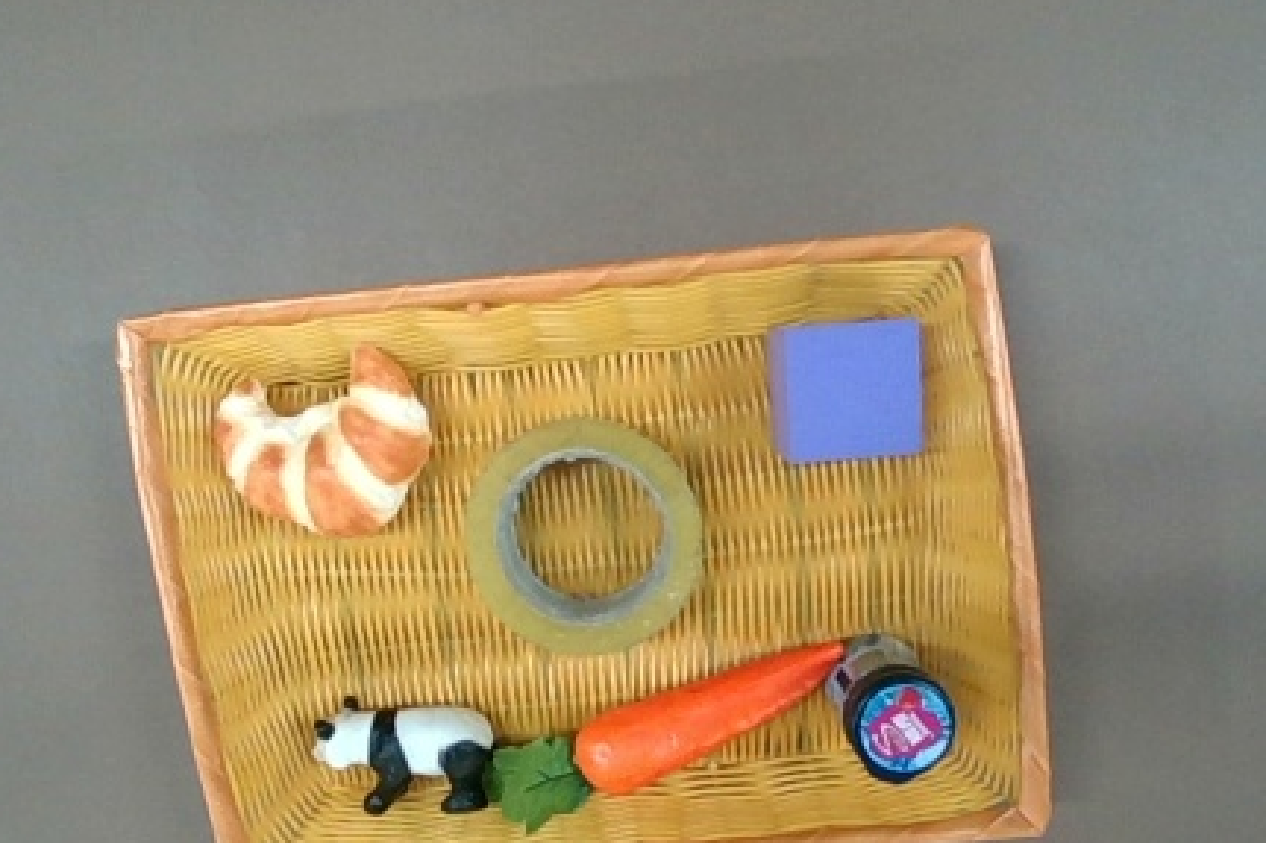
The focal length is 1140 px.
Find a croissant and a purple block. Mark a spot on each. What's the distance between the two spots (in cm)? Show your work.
Croissant: pixel (333, 471), depth ≈ 52.4 cm
Purple block: pixel (841, 377), depth ≈ 50.3 cm
Difference across the image ≈ 23.4 cm
Depth difference = 52.4 − 50.3 = 2.1 cm
Distance = √(difference across the image² + depth difference²) = √(23.4² + 2.1²) = 23.5 cm
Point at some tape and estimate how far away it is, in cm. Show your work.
Position in the image: (562, 624)
Opposite edges: (465, 537), (700, 537)
Size in pixels = 700 − 465 = 235 px
Physical size ≈ 10.9 cm
Depth = focal length × physical size / size in pixels = 1140 × 10.9 / 235 = 52.9 cm
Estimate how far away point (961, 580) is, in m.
0.552
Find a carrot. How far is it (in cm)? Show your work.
Position in the image: (665, 729)
Opposite edges: (580, 767), (834, 665)
Size in pixels = √((834 − 580)² + (767 − 665)²) = 274 px
Physical size ≈ 13.4 cm
Depth = focal length × physical size / size in pixels = 1140 × 13.4 / 274 = 55.8 cm
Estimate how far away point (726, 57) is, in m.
0.551
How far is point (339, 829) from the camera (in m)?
0.569
